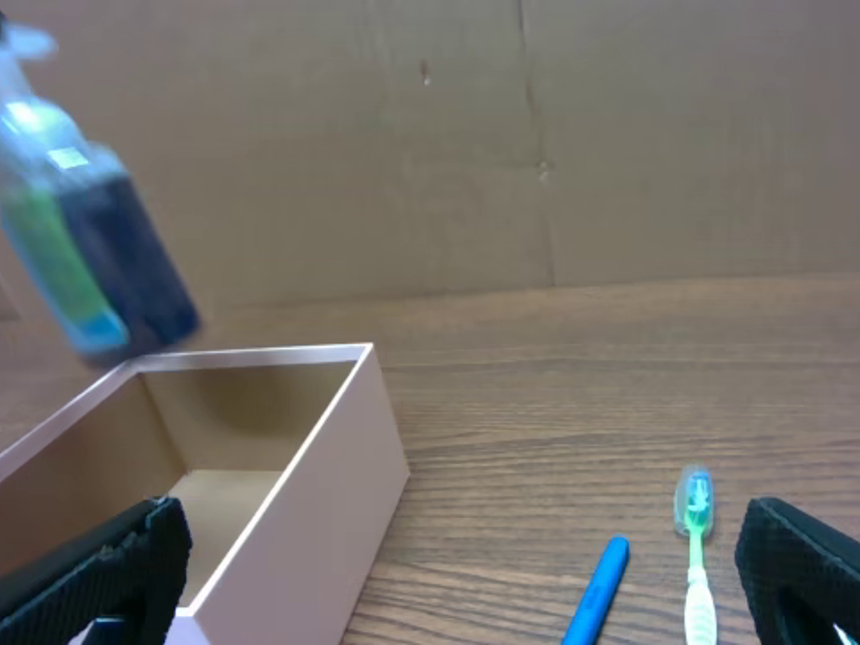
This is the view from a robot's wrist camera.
To line up the gripper with the bottle seen at (68, 205), which way, right or left, should the bottle seen at (68, 205) be moved in the camera's view?
(A) left
(B) right
=> B
Suppose the gripper grabbed at its current spot and missed the bottle seen at (68, 205); from the camera's view, was the bottle seen at (68, 205) to the right or left of the miss?
(A) right
(B) left
=> B
